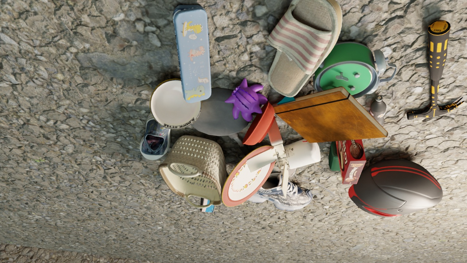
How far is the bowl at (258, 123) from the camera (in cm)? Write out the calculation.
Edges: (269, 101), (244, 144)
Real size across the view ≈ 12.1 cm
Size in the image = √((269 − 244)² + (144 − 101)²) = 50 px
Focal length ≈ 330 px
Distance = focal length × real size / size in the image = 330 × 12.1 / 50 = 79.9 cm
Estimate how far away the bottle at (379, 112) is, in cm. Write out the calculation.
Edges: (380, 95), (376, 120)
Real size across the view ≈ 6.5 cm
Size in the image = √((380 − 376)² + (120 − 95)²) = 25 px
Distance = focal length × real size / size in the image = 330 × 6.5 / 25 = 85.8 cm
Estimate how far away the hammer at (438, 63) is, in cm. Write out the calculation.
Edges: (449, 22), (425, 117)
Real size across the view ≈ 21.3 cm
Size in the image = √((449 − 425)² + (117 − 22)²) = 98 px
Distance = focal length × real size / size in the image = 330 × 21.3 / 98 = 71.7 cm
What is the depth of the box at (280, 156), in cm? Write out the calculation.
Edges: (256, 120), (283, 196)
Real size across the view ≈ 21.8 cm
Size in the image = √((283 − 256)² + (196 − 120)²) = 81 px
Distance = focal length × real size / size in the image = 330 × 21.8 / 81 = 88.8 cm
